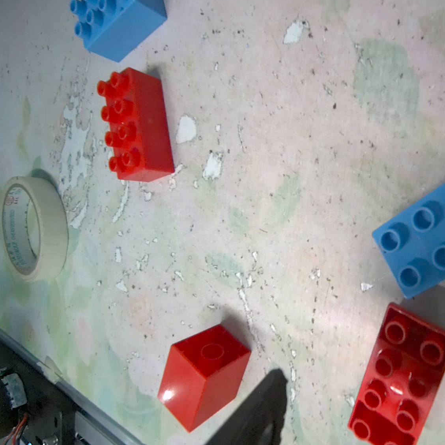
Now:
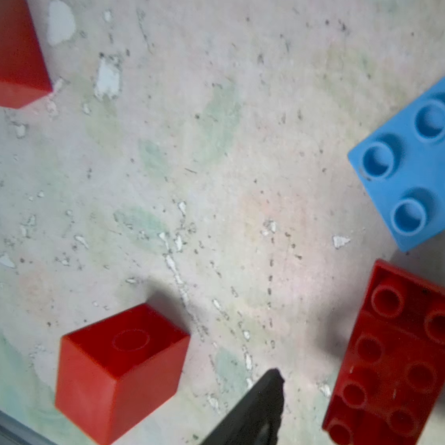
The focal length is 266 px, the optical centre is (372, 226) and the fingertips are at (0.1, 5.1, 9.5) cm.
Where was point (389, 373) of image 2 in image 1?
[396, 385]
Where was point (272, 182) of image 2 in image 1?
[319, 242]
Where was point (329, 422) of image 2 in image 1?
[353, 421]
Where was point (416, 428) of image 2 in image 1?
[415, 427]
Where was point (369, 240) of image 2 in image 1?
[386, 287]
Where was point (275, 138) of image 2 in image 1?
[323, 212]
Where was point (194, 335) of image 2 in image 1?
[254, 351]
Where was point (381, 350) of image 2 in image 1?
[390, 367]
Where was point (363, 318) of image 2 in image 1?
[378, 344]
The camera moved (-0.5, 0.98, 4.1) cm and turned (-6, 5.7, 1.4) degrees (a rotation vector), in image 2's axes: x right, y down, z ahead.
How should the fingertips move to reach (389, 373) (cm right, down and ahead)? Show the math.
Same point in image 1: (396, 385)
Lens distortion: small, but non-square pixels can throw off triangulation
Estimated depth ≈ 8.3 cm
Right of the camera ≈ 0.5 cm
Down from the camera ≈ 4.3 cm
From the fingertips = (right, down, depth) - fingertips = (0.5, 4.3, 8.3) - (0.1, 5.1, 9.5) = (0.4, -0.8, -1.2) cm
Between the fingers? maybe
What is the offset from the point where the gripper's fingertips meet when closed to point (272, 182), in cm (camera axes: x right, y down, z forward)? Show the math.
Same point in image 1: (319, 242)
Lens distortion: small, but non-square pixels can throw off triangulation
Estimated depth ≈ 10.5 cm
Right of the camera = (x - centre x) × depth / focal length = (272 - 372) × 10.5 / 266 = -3.9 cm
Down from the camera = (y - centre y) × depth / focal length = (182 - 226) × 10.5 / 266 = -1.7 cm
From the fingertips = (right, down, depth) - fingertips = (-3.9, -1.7, 10.5) - (0.1, 5.1, 9.5) = (-4.0, -6.8, 1.0) cm
Between the fingers? no
